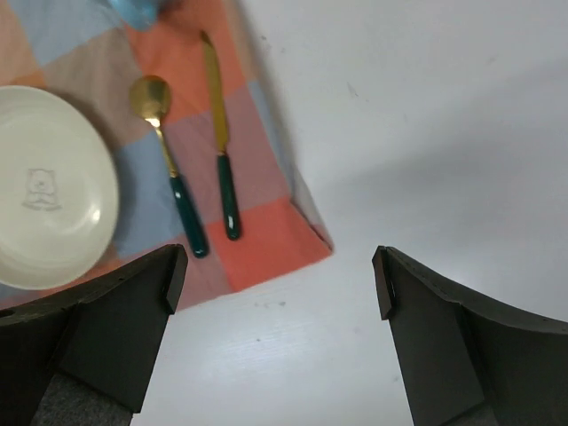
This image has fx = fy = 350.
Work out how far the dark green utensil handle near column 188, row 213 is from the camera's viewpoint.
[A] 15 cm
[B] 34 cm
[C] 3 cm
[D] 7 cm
B
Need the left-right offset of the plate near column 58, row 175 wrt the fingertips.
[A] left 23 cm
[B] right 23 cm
A
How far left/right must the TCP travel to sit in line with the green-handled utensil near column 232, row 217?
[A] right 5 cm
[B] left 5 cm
B
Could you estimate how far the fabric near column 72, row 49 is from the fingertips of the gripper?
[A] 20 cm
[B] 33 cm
B
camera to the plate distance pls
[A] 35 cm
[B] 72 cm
A
